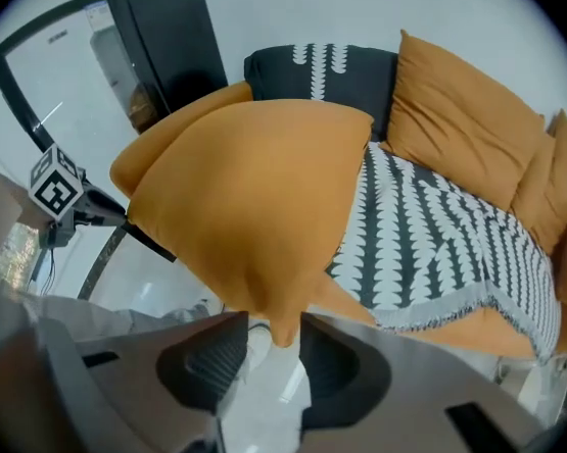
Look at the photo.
The camera is separated from the cushion located at [249, 202] by 164 millimetres.
From where the picture was taken, the surface at [173, 178] is about 196 millimetres away.
Depth-wise, of the surface at [132, 267] and the surface at [279, 210], the nearer is the surface at [279, 210].
In camera coordinates, the surface at [336, 134] has a depth of 231 millimetres.
Measured from the camera, the closer of the surface at [325, 143] and the surface at [233, 177] is the surface at [233, 177].
Going straight from the cushion located at [249, 202] to the surface at [233, 177] covers 43 millimetres.
The surface at [411, 200] is at a depth of 265 millimetres.
The real-world distance between the surface at [132, 267] and the surface at [279, 210] is approximately 902 millimetres.
